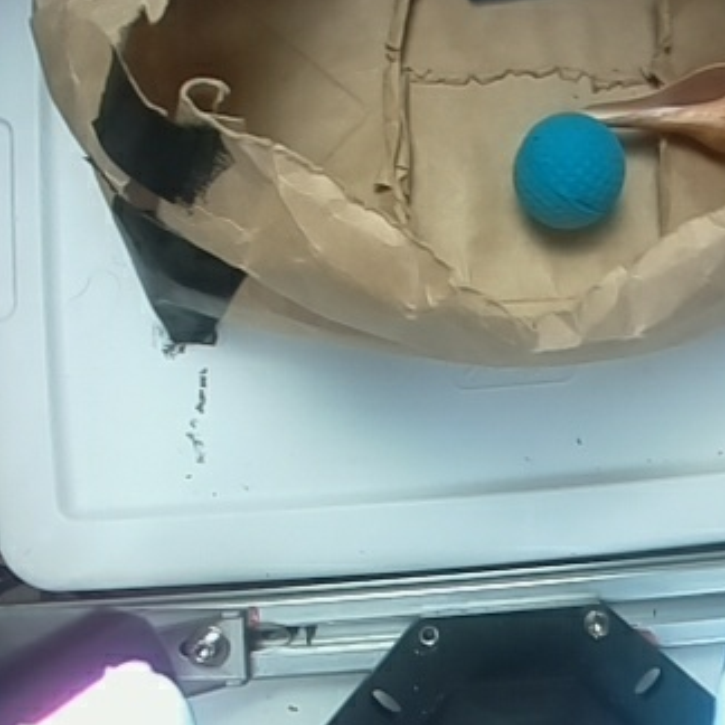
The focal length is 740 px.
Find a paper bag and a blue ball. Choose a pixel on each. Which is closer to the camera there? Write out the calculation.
Paper bag: pixel (307, 206), depth ≈ 15.7 cm
Blue ball: pixel (571, 173), depth ≈ 25.4 cm
Comparison: 15.7 < 25.4
Closer: paper bag
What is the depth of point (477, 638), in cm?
26.1
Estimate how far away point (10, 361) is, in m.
0.288
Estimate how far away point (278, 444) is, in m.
0.282
